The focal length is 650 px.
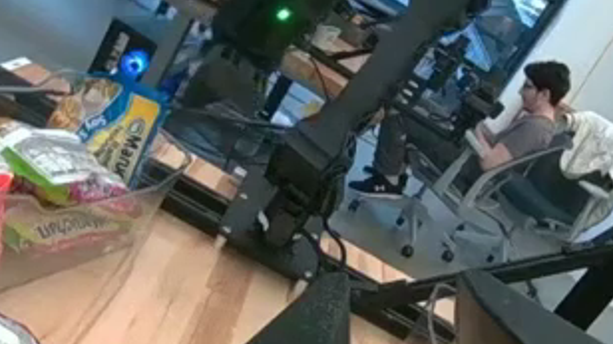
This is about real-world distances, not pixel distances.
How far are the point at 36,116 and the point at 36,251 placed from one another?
0.267m

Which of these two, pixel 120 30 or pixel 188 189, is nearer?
pixel 188 189

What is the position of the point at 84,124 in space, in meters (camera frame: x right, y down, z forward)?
(-0.206, -0.044, 0.620)

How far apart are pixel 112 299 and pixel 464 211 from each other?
10.373 ft

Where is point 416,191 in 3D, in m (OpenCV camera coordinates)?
(0.601, 0.110, 3.450)

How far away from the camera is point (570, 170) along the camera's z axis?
11.347 feet

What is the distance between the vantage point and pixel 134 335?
1.790ft

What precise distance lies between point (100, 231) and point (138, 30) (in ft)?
7.403

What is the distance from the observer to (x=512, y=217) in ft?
11.458

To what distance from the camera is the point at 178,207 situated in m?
0.757

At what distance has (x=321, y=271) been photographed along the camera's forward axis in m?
0.779

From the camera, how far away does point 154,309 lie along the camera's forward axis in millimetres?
590

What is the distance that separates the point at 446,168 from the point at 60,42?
1990mm

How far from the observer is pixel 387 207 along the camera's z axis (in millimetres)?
3442

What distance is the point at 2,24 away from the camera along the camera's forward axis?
3054 millimetres

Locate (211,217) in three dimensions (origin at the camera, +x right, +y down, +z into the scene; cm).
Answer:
(-10.8, 5.4, 76.0)

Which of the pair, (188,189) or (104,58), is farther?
(104,58)

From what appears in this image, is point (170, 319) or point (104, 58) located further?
point (104, 58)

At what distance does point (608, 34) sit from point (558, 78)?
51.66 inches

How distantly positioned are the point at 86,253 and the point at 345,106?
31.1cm

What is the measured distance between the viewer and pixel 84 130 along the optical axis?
0.617 meters

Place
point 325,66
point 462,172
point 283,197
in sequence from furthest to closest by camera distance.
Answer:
point 462,172 → point 325,66 → point 283,197

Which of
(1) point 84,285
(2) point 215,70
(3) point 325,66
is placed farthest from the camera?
(3) point 325,66
